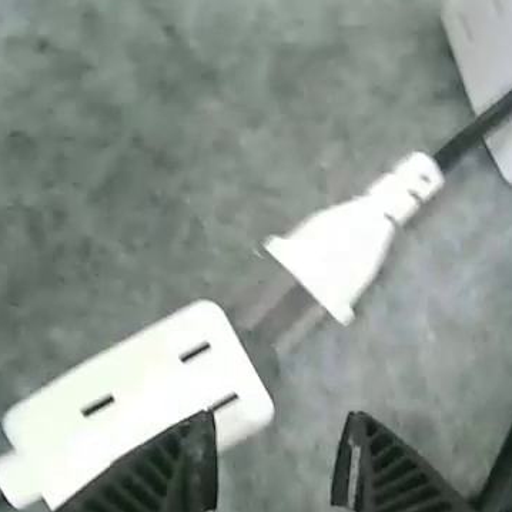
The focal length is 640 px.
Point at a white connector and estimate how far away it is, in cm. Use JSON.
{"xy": [180, 367], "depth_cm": 13.1}
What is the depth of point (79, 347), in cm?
14.6
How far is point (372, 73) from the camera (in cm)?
15.8
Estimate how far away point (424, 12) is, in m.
0.161
